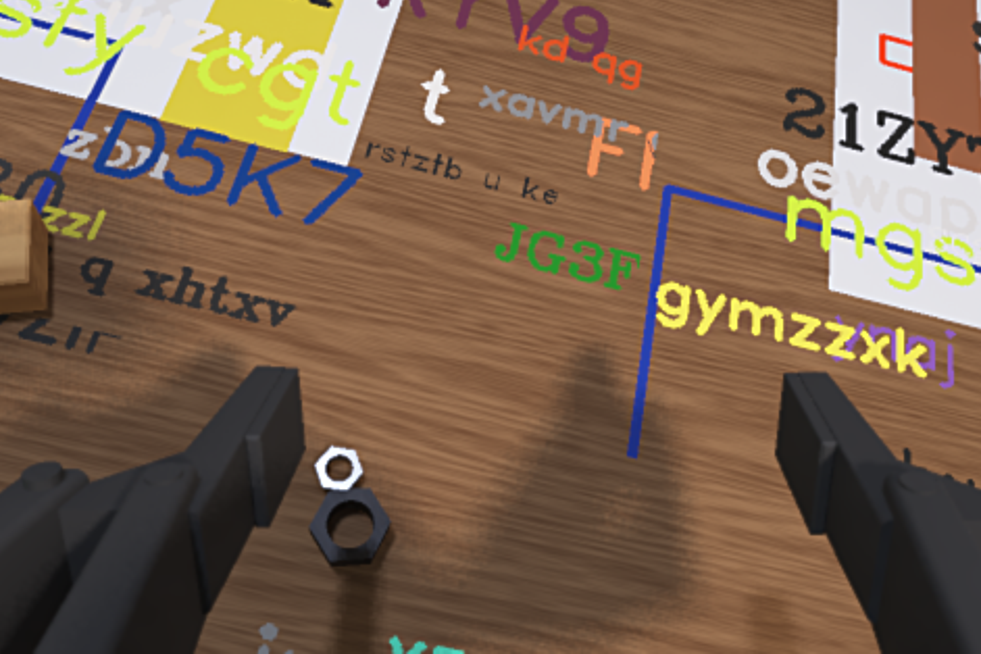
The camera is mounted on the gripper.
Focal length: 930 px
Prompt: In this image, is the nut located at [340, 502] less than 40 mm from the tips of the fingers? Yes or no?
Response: No.

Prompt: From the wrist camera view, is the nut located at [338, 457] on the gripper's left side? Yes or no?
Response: Yes.

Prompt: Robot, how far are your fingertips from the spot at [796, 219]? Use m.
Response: 0.159

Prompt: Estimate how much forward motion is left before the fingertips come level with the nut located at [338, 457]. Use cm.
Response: 6.0

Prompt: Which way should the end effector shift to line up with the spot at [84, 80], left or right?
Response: left

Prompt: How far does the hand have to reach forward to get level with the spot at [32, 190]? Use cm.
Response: 9.9

